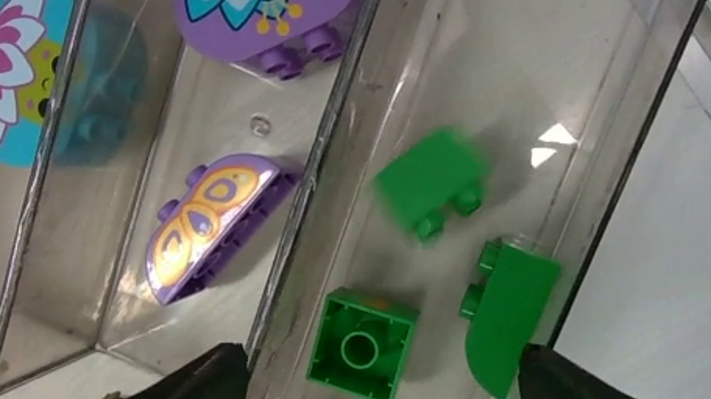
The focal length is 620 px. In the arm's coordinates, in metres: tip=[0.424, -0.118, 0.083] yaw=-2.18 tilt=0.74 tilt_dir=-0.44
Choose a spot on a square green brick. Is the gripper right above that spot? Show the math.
Square green brick: pixel (362, 346)
Where the gripper would land: (410, 308)
Gap right in the image ~ -0.017 m
Gap up in the image ~ -0.013 m
Image right, in the arm's axes = (cos(yaw), sin(yaw)) = (cos(-2.18), sin(-2.18)) = (-0.572, -0.820)
Image up, in the arm's axes = (-sin(yaw), cos(yaw)) = (0.820, -0.572)
Move = gap right * image right + gap up * image up = -0.017 * (-0.572, -0.820) + (-0.013) * (0.820, -0.572) = (-0.001, 0.021) m
Goal = tip + move = (0.424, -0.118) + (-0.001, 0.021) = (0.423, -0.097) m
Length of the move = sqrt((-0.001)**2 + 0.021**2) = 0.021 m
Lined up (within 0.02 m)? 0.021 >= 0.02, so no
